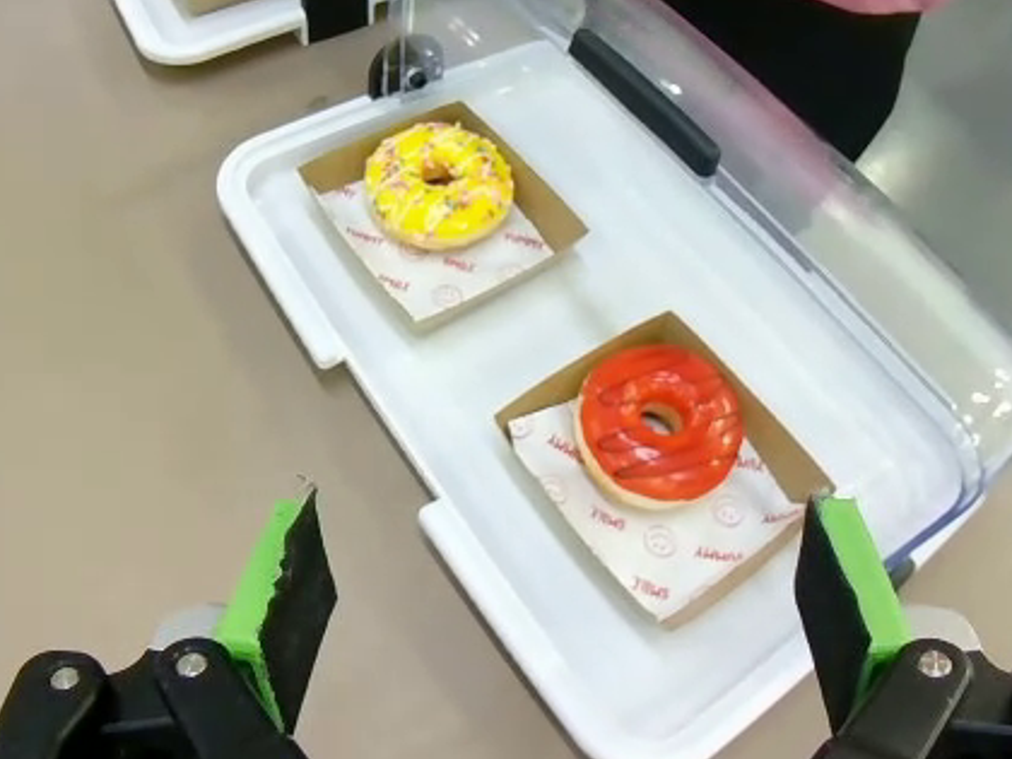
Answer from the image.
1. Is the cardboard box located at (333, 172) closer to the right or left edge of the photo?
left
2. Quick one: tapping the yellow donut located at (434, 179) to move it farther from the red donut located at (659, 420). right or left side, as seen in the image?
right
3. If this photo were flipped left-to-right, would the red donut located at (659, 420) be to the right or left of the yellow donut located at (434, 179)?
left
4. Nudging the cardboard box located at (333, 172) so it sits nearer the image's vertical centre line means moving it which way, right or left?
right
